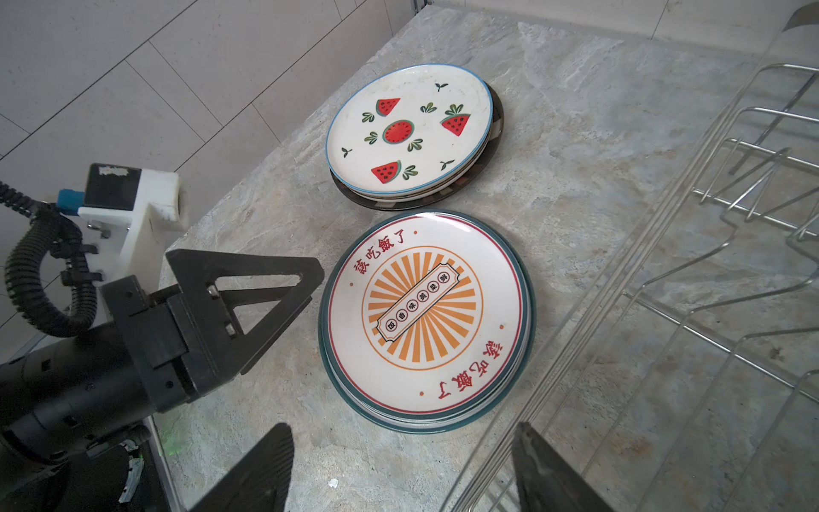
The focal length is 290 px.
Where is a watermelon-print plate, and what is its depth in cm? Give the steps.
Pixel: (408, 132)
Edge pixels: (328, 161), (492, 101)
Span in pixels = √((492 − 328)² + (161 − 101)²) = 175 px
Physical span ≈ 20.5 cm
Distance = focal length × physical span / span in pixels = 290 × 20.5 / 175 = 34.0 cm
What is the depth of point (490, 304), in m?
0.252
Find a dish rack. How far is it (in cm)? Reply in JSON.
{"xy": [672, 399], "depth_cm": 21.1}
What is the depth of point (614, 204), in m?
0.281
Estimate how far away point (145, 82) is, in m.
0.382
